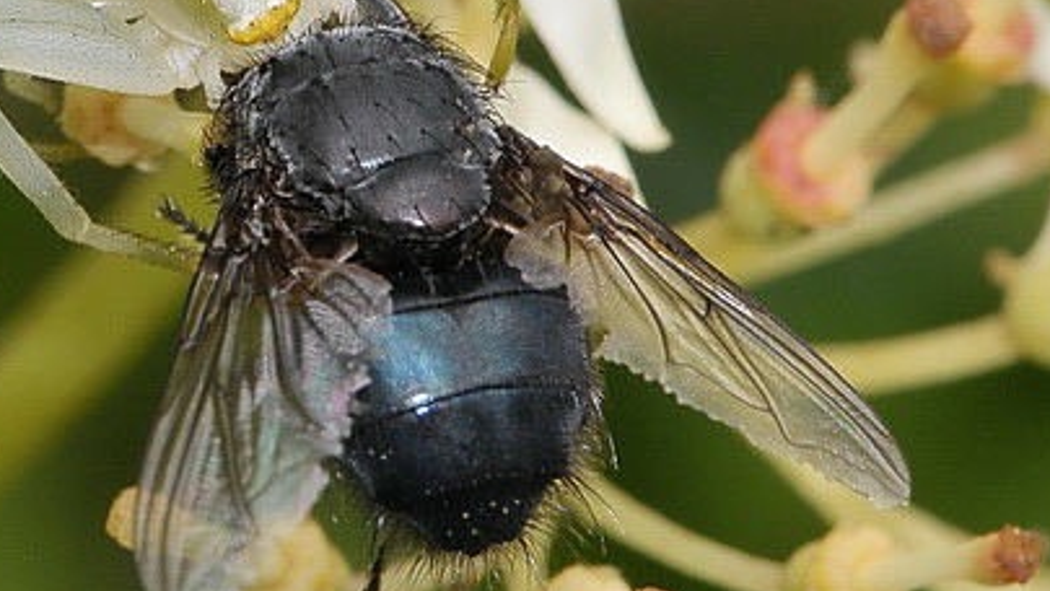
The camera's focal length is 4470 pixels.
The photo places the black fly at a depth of 7.8 centimetres.
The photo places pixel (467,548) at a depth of 7.8 centimetres.
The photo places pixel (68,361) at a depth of 9.5 centimetres.
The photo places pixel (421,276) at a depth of 7.9 centimetres.
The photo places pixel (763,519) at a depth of 10.5 centimetres.
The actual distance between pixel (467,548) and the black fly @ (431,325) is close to 0.4 centimetres.
